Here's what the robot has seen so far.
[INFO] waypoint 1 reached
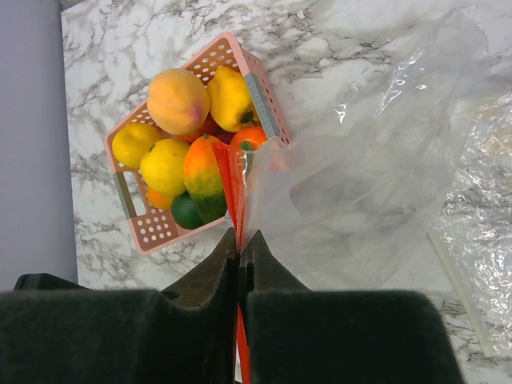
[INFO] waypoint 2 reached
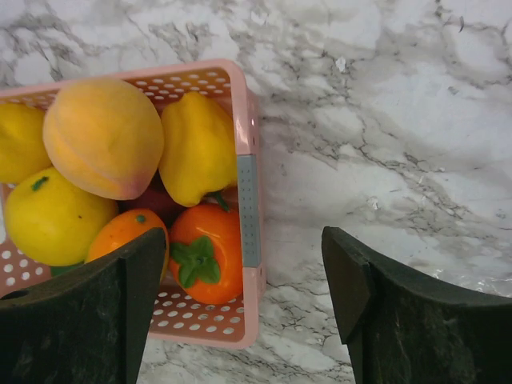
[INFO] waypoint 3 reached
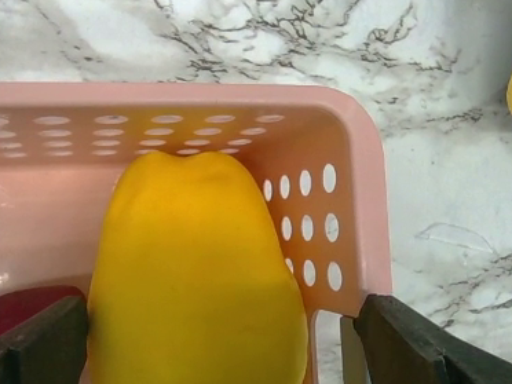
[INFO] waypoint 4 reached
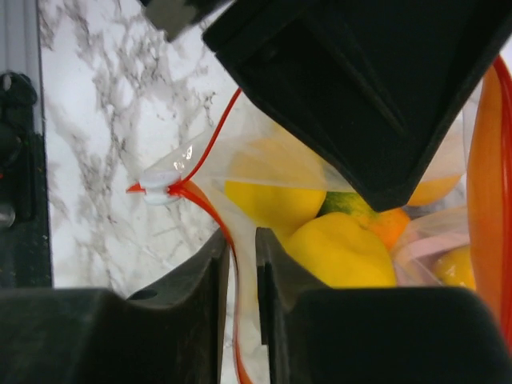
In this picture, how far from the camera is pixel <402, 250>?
22.7 centimeters
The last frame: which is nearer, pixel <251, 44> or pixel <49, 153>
pixel <251, 44>
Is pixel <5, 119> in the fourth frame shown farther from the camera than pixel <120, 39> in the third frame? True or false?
true
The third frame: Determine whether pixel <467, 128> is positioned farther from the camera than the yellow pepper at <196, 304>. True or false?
true
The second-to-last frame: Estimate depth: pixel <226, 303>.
15.7 centimeters
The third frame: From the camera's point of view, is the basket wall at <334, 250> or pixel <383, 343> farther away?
the basket wall at <334, 250>
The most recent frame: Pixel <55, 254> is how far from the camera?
35.1 centimeters
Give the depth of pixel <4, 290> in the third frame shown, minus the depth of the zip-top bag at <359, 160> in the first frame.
-18.6 centimeters
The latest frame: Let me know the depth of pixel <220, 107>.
36.2 centimeters
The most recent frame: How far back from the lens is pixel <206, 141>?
35.1 centimeters
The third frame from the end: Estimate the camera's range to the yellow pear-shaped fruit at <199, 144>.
23.5 centimeters
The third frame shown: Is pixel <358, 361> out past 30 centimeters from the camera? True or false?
false
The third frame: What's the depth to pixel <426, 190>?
25.6 centimeters
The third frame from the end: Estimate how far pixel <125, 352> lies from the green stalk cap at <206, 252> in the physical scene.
15.5 centimeters
